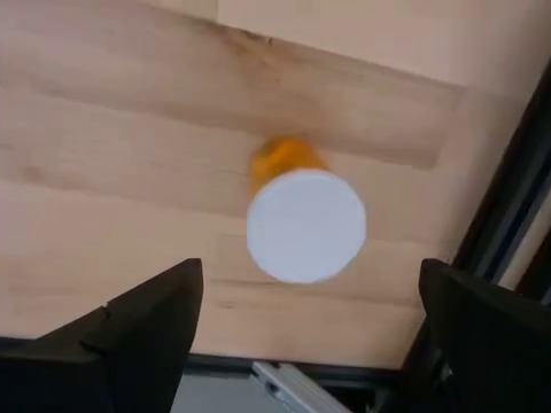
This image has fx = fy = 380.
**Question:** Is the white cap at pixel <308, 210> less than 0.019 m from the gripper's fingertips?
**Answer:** no

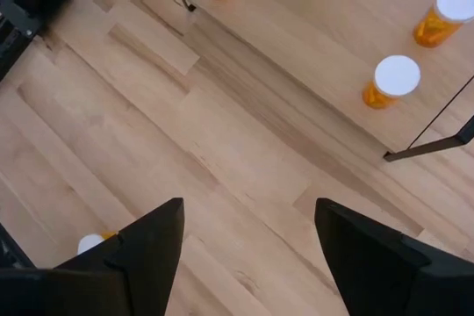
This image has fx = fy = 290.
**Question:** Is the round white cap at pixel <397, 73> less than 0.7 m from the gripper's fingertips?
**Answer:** yes

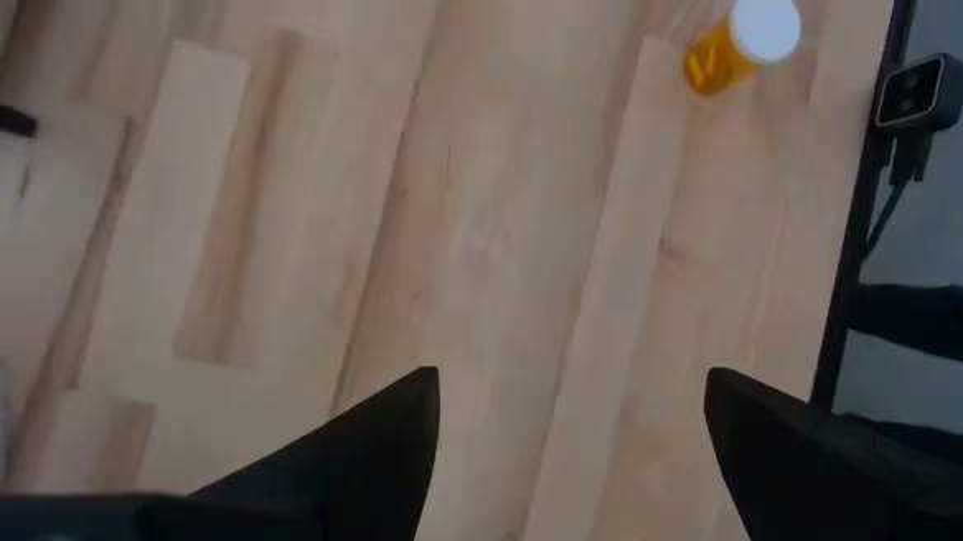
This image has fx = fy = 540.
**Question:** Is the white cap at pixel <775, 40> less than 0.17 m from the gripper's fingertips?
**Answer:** no

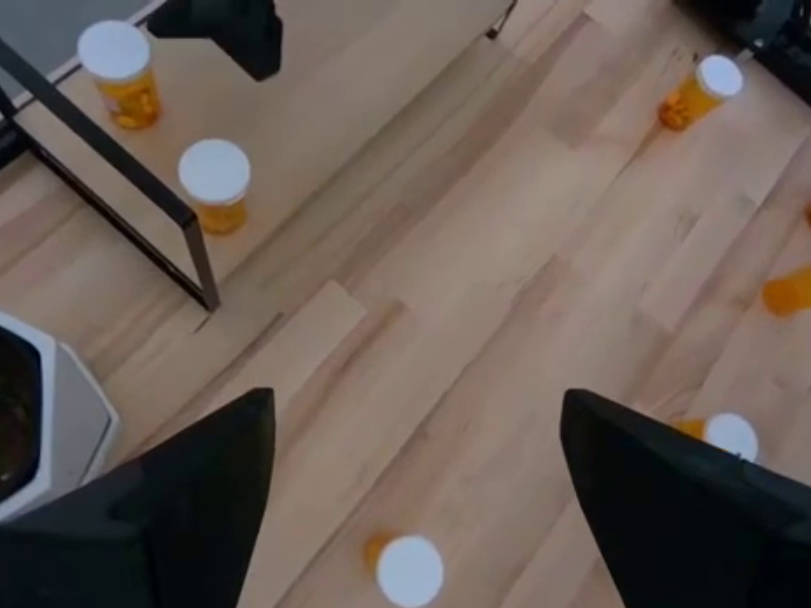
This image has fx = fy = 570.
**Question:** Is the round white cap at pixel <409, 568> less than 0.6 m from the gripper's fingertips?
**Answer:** yes

